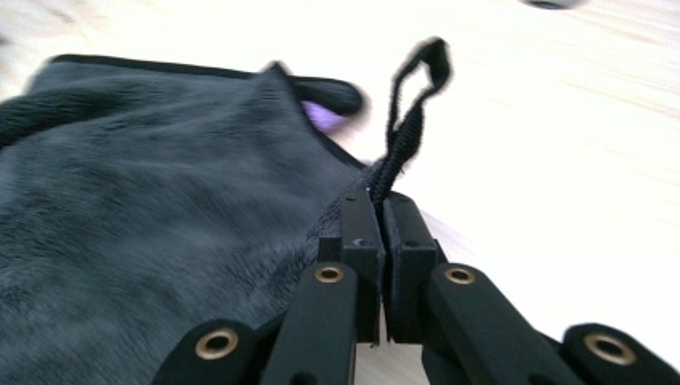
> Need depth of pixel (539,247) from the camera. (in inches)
About 6.4 in
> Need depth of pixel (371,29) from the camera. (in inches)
About 10.9 in
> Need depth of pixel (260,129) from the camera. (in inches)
About 7.9 in
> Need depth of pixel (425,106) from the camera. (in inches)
About 8.7 in
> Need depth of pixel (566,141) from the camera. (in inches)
About 7.7 in
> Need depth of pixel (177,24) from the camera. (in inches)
About 12.2 in
